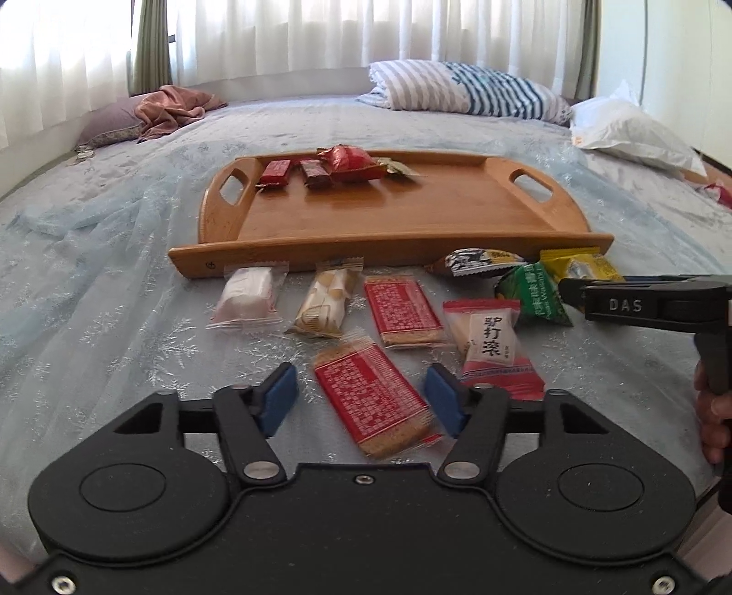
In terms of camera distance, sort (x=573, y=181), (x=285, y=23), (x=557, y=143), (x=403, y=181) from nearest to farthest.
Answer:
1. (x=403, y=181)
2. (x=573, y=181)
3. (x=557, y=143)
4. (x=285, y=23)

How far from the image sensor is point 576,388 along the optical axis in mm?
156

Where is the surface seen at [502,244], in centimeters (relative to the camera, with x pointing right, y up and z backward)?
(10.6, 3.5, -24.9)

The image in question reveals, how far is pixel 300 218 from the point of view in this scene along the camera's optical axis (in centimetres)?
30.1

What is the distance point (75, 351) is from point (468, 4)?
6.435ft

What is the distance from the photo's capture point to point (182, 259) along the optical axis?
221 millimetres

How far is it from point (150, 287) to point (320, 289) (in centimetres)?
12.9

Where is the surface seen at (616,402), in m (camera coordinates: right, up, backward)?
(0.141, -0.064, -0.146)

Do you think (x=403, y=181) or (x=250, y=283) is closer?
(x=250, y=283)

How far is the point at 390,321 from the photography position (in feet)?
0.622

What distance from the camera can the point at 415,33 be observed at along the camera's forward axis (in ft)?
4.345

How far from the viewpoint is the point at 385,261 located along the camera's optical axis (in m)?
0.245

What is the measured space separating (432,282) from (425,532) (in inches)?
7.76

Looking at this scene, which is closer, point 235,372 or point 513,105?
point 235,372

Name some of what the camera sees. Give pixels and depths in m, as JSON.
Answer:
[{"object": "pale blue bedspread", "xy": [92, 293], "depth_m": 0.201}, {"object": "wooden tray", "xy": [412, 215], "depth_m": 0.311}, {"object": "red pouch", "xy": [352, 163], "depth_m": 0.355}, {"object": "red cracker packet", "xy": [373, 401], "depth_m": 0.148}]

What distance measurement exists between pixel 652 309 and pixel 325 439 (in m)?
0.168

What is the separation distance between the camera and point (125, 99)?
3.080ft

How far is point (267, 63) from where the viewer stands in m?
1.362
